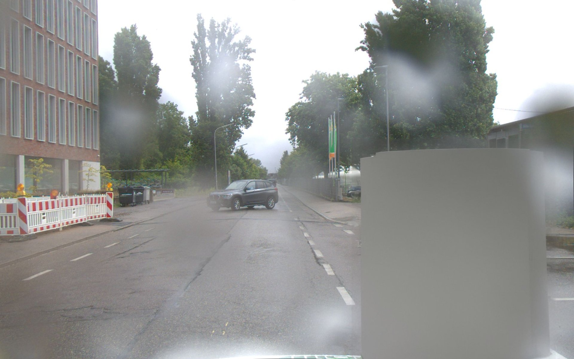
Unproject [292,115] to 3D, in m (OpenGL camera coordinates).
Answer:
(0.13, 6.01, -50.12)

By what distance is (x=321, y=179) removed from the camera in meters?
47.1

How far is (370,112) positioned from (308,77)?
16308 mm

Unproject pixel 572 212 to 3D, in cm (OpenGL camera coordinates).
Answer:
(910, -111, -1563)

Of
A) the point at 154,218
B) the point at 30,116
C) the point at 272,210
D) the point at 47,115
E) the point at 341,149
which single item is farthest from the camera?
the point at 341,149

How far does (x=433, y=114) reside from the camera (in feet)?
73.9

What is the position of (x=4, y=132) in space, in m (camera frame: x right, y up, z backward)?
(-15.46, 2.23, -25.94)

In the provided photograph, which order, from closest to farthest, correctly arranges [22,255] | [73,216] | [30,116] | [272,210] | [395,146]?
[22,255]
[73,216]
[272,210]
[30,116]
[395,146]

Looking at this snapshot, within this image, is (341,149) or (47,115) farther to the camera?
(341,149)

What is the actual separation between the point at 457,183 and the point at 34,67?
2515 centimetres

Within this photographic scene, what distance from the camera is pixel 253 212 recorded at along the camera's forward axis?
21.2m

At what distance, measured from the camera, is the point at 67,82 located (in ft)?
110

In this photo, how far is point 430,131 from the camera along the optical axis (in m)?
22.9

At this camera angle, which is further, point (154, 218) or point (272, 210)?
point (272, 210)

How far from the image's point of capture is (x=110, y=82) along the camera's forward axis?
7526 cm

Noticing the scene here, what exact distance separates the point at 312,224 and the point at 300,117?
105 feet

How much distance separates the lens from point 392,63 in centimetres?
2392

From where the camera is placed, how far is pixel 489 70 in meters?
25.3

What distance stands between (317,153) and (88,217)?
31.4 metres

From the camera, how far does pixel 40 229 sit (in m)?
14.5

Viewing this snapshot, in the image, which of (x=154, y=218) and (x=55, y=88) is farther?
(x=55, y=88)

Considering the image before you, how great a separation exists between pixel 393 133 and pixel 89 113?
75.3ft

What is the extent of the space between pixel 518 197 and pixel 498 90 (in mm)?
6661
